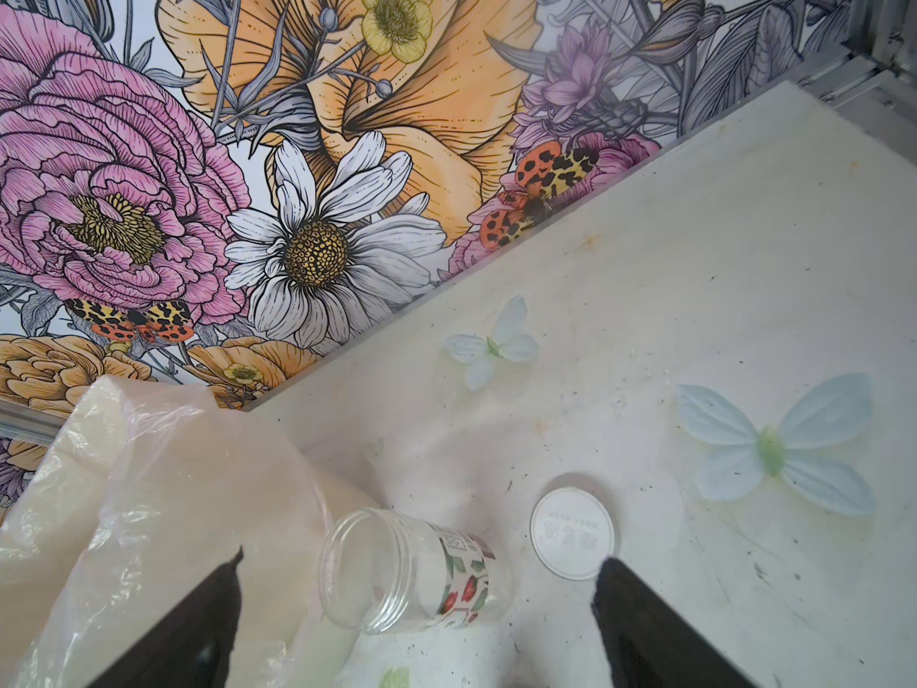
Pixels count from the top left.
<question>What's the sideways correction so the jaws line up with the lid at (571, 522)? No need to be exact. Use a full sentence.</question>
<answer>Taken left-right from the claw, the lid at (571, 522) is located 12 centimeters right.</answer>
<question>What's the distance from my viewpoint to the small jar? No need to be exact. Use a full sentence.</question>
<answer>The small jar lies at roughly 22 centimeters from the camera.</answer>
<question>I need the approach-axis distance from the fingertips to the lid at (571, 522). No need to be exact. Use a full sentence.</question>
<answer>Measured along the approach axis, the fingertips are short of the lid at (571, 522) by 16 centimeters.</answer>
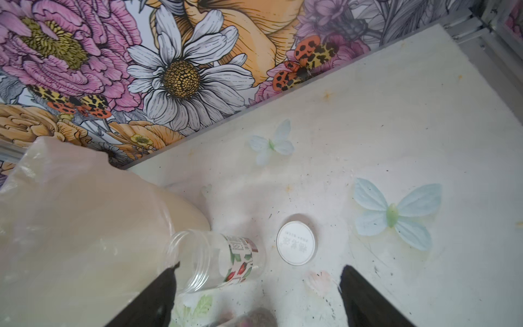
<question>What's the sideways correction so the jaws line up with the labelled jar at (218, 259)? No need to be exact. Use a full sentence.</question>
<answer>Taken left-right from the claw, the labelled jar at (218, 259) is located 5 centimeters left.</answer>
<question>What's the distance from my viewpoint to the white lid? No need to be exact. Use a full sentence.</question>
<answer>The white lid lies at roughly 30 centimeters from the camera.</answer>
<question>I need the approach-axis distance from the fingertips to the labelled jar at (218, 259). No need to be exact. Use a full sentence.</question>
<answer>Measured along the approach axis, the fingertips are short of the labelled jar at (218, 259) by 9 centimeters.</answer>
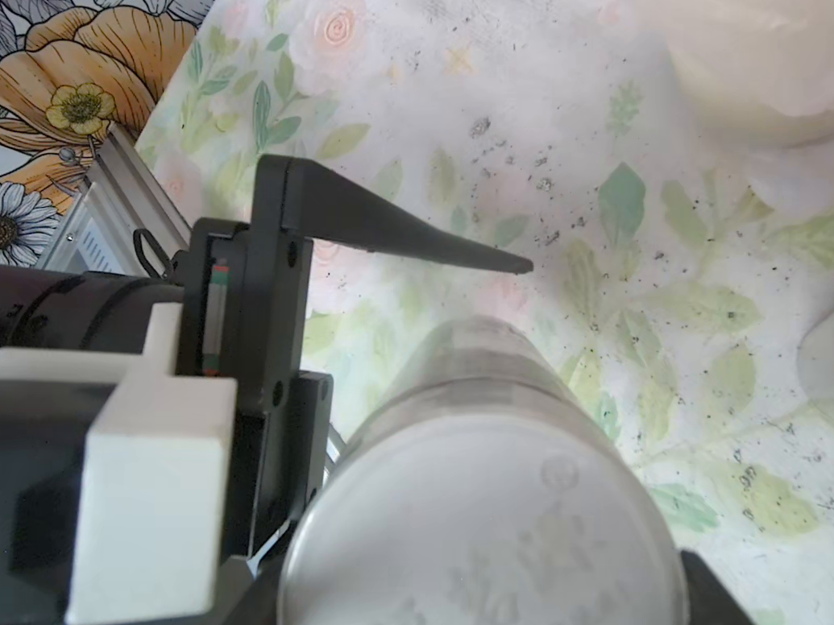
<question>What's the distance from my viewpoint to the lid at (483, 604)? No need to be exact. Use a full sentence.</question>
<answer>The lid at (483, 604) lies at roughly 8 centimeters from the camera.</answer>
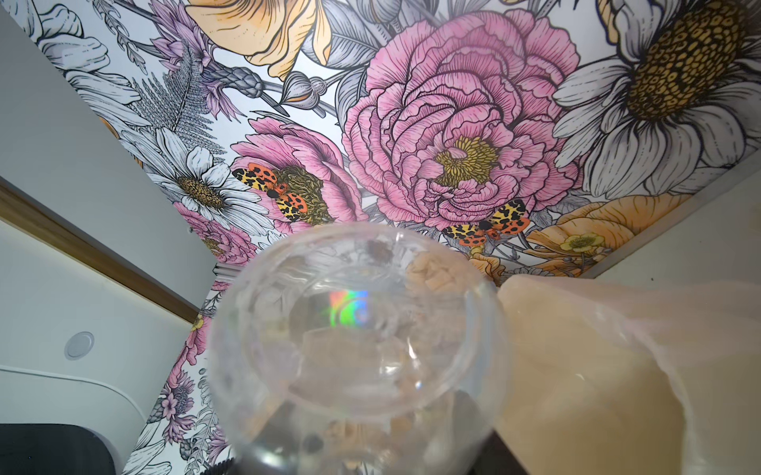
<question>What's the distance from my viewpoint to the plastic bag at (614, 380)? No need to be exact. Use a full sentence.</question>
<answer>The plastic bag lies at roughly 27 centimeters from the camera.</answer>
